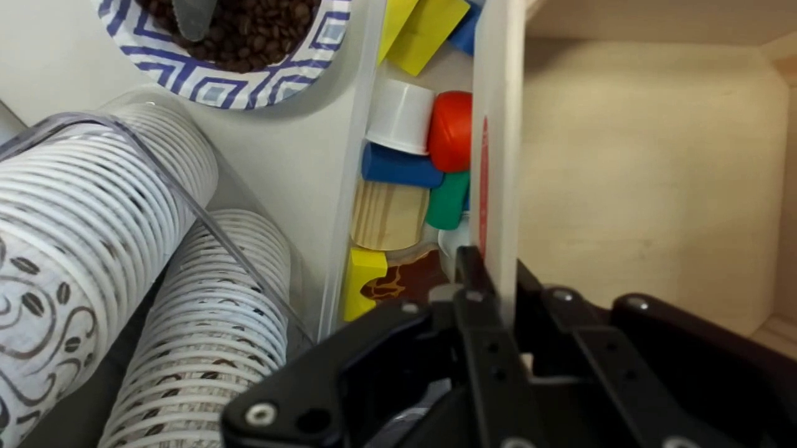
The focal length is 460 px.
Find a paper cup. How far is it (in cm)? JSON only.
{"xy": [402, 103], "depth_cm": 31.4}
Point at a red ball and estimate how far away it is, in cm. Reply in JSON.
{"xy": [446, 144], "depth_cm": 33.1}
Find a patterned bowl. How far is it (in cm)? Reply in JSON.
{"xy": [222, 89], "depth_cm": 30.4}
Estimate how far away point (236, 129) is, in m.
0.347
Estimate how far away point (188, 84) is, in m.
0.297
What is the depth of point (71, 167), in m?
0.210
